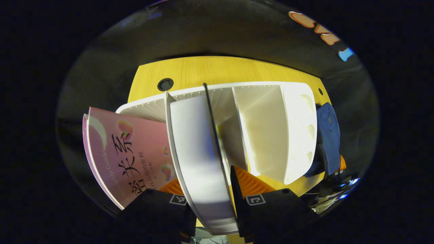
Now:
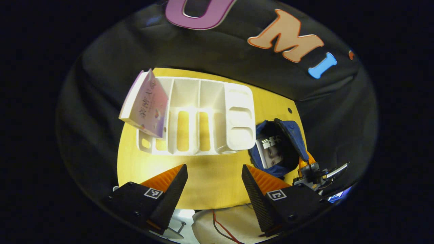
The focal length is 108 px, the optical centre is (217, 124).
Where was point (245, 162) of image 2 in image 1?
hidden
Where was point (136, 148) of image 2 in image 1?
hidden
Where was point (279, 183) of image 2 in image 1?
on the gripper
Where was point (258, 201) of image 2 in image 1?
on the gripper
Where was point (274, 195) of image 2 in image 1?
on the gripper
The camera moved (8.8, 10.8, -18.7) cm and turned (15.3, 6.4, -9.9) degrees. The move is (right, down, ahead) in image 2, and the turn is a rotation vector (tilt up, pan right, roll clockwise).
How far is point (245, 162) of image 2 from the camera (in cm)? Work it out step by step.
In image 1: hidden, so can't triangulate
Depth ≈ 43.2 cm
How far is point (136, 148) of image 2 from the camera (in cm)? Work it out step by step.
In image 1: hidden, so can't triangulate
Depth ≈ 30.7 cm
